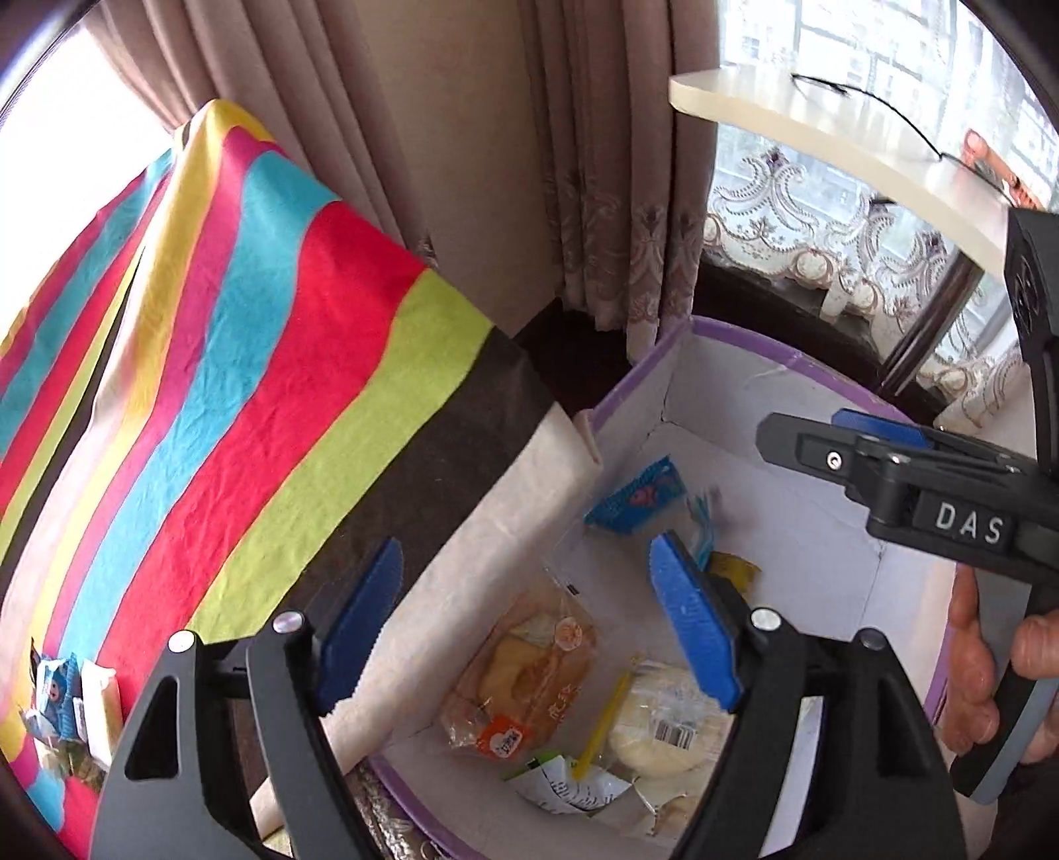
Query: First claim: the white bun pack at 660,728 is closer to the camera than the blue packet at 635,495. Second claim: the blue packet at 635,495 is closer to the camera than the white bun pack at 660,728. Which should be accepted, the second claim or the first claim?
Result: the first claim
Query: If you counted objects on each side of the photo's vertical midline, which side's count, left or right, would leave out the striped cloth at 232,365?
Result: right
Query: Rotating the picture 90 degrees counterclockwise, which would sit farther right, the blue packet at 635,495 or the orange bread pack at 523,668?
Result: the orange bread pack
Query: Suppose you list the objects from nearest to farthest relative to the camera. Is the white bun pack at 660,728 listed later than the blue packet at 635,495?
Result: no
